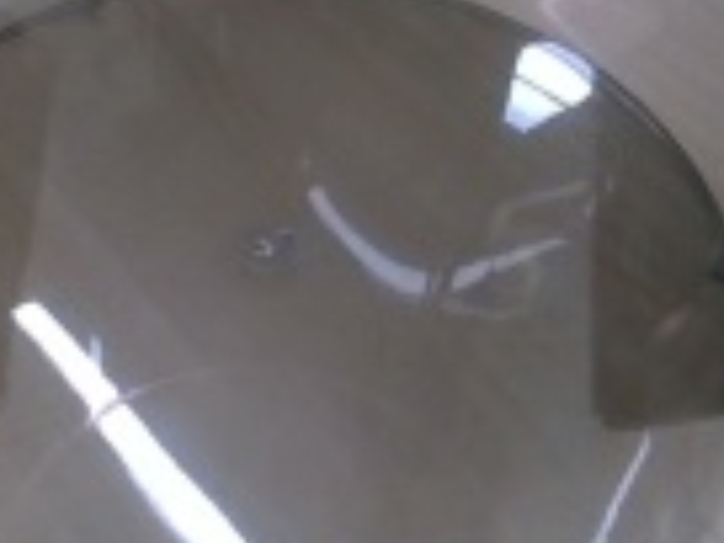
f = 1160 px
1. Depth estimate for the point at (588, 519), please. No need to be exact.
~14 centimetres.
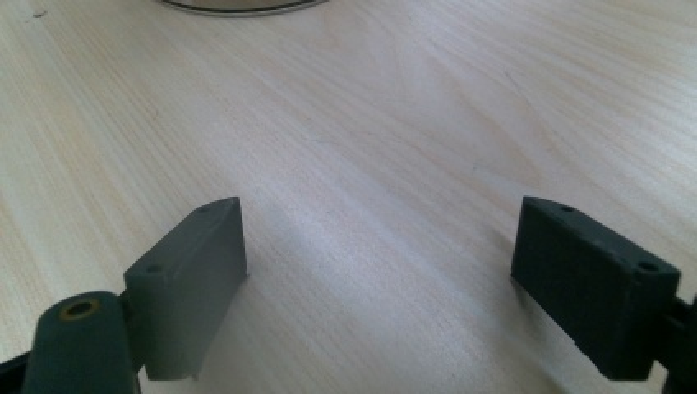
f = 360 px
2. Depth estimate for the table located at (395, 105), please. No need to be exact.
~13 centimetres.
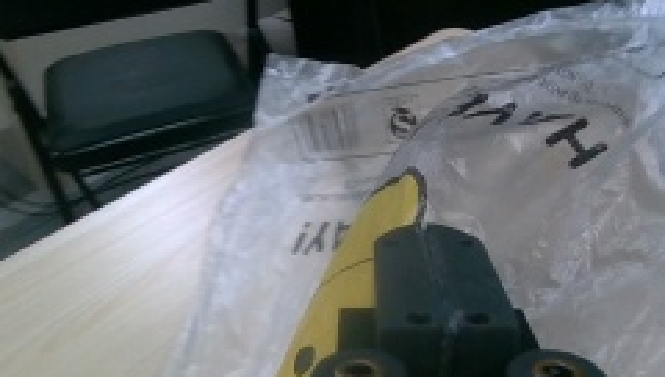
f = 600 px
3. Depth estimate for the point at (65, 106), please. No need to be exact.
~119 centimetres.
